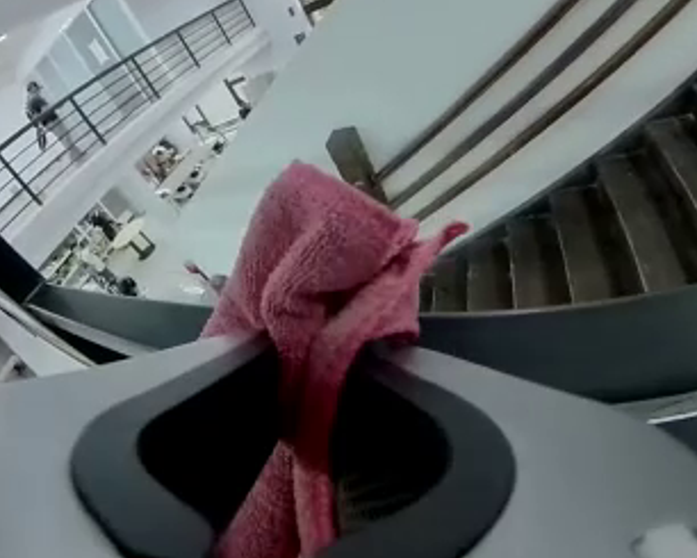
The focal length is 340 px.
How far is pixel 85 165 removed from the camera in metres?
3.160

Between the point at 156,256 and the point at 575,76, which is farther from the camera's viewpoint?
the point at 156,256

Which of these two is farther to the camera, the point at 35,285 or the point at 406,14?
the point at 406,14

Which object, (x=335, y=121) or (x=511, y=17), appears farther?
(x=335, y=121)

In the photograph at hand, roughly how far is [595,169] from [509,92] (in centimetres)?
50.1

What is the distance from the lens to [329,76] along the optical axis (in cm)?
134.7

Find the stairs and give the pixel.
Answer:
[652, 226]

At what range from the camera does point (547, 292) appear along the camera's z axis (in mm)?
1343

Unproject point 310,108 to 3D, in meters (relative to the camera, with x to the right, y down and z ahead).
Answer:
(-0.174, -0.819, 1.514)

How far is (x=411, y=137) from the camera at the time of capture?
1522 millimetres

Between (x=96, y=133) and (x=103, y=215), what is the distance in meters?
3.913

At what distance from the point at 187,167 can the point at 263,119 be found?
12.730ft

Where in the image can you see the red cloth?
(322, 272)

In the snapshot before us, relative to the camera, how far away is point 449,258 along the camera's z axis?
195.7 centimetres

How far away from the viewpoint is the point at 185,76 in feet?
14.315

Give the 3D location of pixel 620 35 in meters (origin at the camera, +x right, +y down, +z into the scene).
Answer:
(1.058, -0.797, 0.897)

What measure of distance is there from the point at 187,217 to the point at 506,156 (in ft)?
7.850

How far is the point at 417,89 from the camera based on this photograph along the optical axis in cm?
131.1

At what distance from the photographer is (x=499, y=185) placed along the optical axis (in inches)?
63.32
